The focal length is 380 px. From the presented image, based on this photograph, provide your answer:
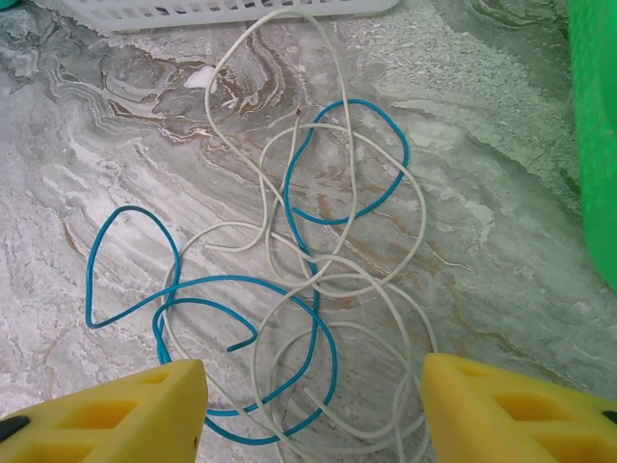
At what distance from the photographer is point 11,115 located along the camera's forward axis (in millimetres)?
234

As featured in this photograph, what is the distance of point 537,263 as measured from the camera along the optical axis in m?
0.147

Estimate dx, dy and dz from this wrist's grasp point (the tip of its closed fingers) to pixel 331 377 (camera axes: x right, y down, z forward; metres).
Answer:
(0.007, 0.021, 0.051)

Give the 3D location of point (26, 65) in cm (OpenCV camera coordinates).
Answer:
(-18.9, -11.1, 24.9)

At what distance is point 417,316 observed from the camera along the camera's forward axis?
0.147 metres

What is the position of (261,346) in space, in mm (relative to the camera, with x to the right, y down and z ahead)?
(-20, 47, 154)

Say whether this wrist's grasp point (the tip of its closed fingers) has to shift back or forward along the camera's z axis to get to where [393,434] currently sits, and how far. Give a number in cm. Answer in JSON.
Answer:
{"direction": "forward", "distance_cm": 4.1}

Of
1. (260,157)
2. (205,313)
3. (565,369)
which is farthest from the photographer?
(260,157)

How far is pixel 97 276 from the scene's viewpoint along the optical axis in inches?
7.07

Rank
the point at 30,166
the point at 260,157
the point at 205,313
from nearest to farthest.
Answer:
the point at 205,313 < the point at 260,157 < the point at 30,166

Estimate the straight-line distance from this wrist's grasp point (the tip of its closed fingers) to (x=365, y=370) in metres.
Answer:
0.057

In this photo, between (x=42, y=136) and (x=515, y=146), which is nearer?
(x=515, y=146)

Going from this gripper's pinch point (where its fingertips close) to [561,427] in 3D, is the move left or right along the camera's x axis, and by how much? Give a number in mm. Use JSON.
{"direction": "right", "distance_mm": 39}

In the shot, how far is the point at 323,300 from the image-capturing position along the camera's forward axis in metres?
0.156

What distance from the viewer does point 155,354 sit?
16.0 centimetres

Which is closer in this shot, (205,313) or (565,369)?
(565,369)

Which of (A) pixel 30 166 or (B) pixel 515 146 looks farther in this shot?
(A) pixel 30 166

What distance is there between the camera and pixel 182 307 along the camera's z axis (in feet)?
0.546

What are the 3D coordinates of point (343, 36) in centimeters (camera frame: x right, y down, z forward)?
(1.9, -10.9, 20.9)

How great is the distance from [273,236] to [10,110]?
200mm

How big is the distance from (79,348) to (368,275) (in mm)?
133

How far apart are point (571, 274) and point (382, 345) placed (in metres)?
0.077

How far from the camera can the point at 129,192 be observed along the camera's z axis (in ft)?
0.639

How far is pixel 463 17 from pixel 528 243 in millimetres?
128

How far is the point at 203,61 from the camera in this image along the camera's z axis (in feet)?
0.724

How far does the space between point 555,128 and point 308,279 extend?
0.129 m

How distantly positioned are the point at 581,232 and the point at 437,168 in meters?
0.062
